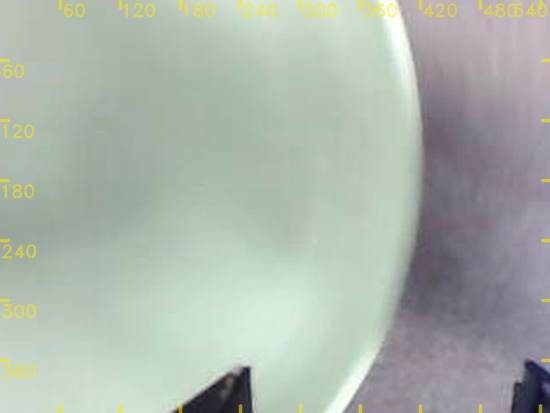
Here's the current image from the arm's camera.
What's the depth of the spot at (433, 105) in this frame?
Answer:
around 190 mm
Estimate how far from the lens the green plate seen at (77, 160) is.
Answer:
around 207 mm
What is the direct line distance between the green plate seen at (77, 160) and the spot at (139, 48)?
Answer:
around 32 mm
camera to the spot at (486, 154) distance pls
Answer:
around 187 mm
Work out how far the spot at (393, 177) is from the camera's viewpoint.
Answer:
around 191 mm
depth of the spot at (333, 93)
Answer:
around 191 mm
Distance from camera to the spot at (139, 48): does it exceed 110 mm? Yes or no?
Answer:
yes
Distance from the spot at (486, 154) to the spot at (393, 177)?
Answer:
around 23 mm
